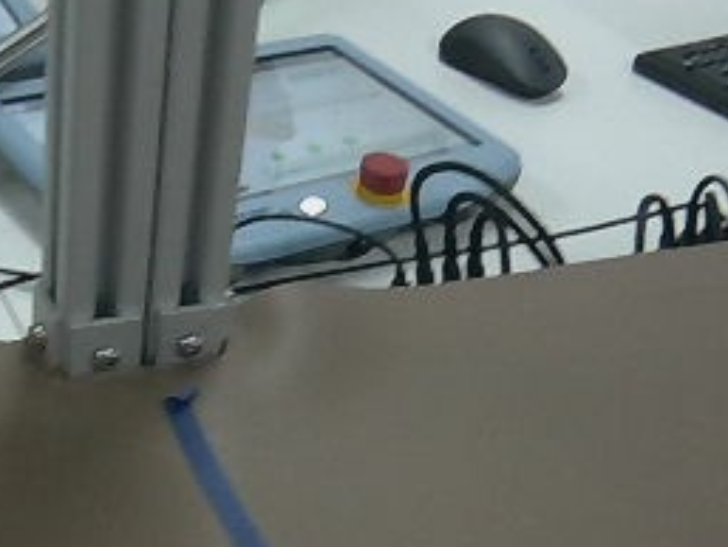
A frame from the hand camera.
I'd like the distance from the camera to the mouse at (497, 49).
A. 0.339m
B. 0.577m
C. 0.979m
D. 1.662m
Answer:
C.
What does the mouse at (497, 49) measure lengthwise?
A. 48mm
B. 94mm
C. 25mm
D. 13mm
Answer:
B.
